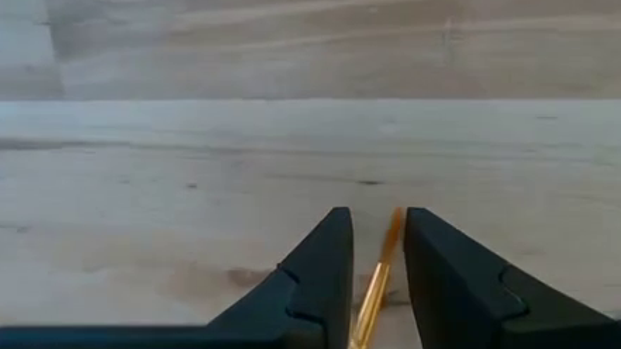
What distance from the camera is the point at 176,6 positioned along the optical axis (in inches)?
4.06

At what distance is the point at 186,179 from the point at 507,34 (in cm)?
8.3

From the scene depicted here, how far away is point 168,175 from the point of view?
0.117 m

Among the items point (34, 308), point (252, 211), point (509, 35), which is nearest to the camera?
point (509, 35)

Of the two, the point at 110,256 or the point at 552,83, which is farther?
the point at 110,256

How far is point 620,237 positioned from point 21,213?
5.97 inches

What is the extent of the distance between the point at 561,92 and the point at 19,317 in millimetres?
156

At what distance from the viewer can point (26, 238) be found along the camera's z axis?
5.10 inches

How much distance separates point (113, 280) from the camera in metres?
0.129

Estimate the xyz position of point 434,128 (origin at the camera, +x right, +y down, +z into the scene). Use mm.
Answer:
(28, -11, 102)

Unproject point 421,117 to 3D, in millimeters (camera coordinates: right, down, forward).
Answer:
(25, -13, 102)

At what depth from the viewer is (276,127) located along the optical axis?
10.8cm

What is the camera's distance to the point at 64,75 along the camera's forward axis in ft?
0.370

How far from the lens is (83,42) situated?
0.109 meters

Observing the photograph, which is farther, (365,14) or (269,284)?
(365,14)

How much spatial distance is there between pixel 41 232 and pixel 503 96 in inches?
4.86

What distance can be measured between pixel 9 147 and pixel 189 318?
0.212 ft

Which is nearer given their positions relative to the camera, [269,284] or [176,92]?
[269,284]

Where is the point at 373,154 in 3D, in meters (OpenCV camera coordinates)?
(0.015, -0.005, 0.106)

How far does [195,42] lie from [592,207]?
0.100 metres

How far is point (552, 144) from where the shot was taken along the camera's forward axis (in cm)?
9.9

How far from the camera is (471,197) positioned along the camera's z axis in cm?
10.6

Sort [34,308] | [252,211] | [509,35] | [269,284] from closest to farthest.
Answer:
[269,284] → [509,35] → [252,211] → [34,308]
